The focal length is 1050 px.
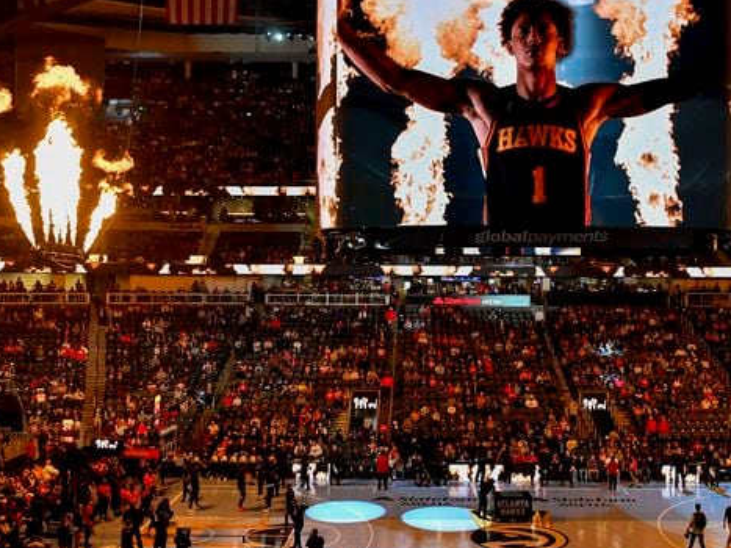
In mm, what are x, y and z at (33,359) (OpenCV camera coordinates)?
(-11305, 2915, 36880)

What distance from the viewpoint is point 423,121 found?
24082 millimetres

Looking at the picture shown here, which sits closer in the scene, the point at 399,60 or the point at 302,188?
the point at 399,60

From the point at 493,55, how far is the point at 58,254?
38.2 ft

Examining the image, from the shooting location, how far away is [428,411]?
32802 millimetres

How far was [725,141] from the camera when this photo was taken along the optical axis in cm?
2392

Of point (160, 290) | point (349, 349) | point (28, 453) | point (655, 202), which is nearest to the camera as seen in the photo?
point (655, 202)

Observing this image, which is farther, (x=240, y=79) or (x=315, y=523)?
(x=240, y=79)

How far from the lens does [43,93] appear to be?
32858mm

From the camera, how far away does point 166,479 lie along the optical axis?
100 ft

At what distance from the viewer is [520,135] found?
23578 mm

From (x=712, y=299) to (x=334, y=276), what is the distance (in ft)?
49.5

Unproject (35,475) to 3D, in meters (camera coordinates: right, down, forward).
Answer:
(-7.68, 4.69, 25.18)

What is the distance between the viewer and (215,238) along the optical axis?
153 feet

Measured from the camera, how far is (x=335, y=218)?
24614 millimetres

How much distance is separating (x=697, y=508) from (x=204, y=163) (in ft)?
90.6

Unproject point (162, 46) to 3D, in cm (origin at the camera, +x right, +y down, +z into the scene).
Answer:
(-948, -1065, 4996)

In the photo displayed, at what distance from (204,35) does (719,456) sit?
1232 inches

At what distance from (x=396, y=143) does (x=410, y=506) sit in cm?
946

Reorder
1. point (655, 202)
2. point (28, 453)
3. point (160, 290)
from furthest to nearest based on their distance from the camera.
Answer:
point (160, 290)
point (28, 453)
point (655, 202)

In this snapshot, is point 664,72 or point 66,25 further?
point 66,25

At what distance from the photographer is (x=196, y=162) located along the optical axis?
149 ft

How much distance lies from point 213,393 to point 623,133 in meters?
17.4
